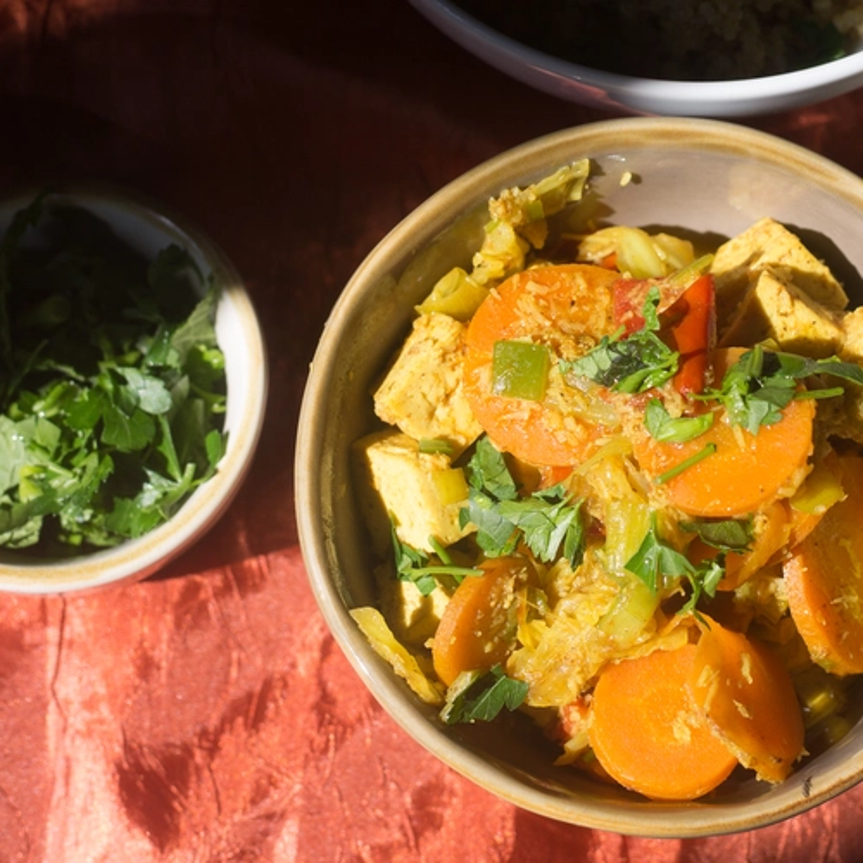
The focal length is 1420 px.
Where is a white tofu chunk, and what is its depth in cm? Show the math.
Pixel: (430, 385)
Endpoints: (427, 314), (432, 437)
Span in the image = √((432 - 427)² + (437 - 314)²) = 123 px
Actual span ≈ 2.5 cm
Depth = focal length · actual span / span in the image = 1420 · 2.5 / 123 = 28.9 cm
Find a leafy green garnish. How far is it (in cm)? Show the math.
Pixel: (518, 511)
Endpoints: (466, 473), (582, 554)
Span in the image = √((582 - 466)² + (554 - 473)²) = 141 px
Actual span ≈ 2.7 cm
Depth = focal length · actual span / span in the image = 1420 · 2.7 / 141 = 27.2 cm
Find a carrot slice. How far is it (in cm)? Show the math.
Pixel: (554, 327)
Endpoints: (523, 459), (554, 266)
Span in the image = √((554 - 523)² + (459 - 266)²) = 195 px
Actual span ≈ 3.9 cm
Depth = focal length · actual span / span in the image = 1420 · 3.9 / 195 = 28.4 cm
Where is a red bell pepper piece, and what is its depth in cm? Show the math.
Pixel: (694, 333)
Endpoints: (687, 394), (699, 277)
Span in the image = √((699 - 687)² + (394 - 277)²) = 118 px
Actual span ≈ 2.2 cm
Depth = focal length · actual span / span in the image = 1420 · 2.2 / 118 = 26.5 cm
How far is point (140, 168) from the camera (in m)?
0.34
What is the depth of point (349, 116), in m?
0.34
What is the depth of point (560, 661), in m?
0.27
